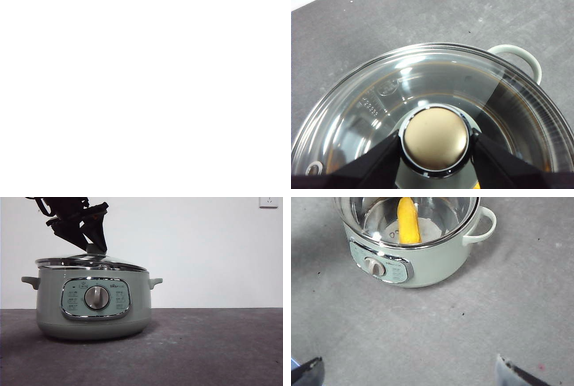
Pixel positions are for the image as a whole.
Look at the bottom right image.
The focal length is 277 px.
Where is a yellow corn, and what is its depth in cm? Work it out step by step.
Location: (408, 220)
Edges: (397, 221), (417, 219)
Apparent span = sqrt((417 - 397)^2 + (221 - 219)^2) = 20 px
Physical span: about 3.7 cm
Distance from the camera = focal length * physical span / apparent span = 277 * 3.7 / 20 = 51.2 cm
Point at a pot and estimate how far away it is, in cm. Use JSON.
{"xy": [416, 266], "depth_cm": 45.5}
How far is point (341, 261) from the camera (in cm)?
57.8
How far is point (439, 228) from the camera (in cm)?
56.8
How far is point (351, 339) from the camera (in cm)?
50.4
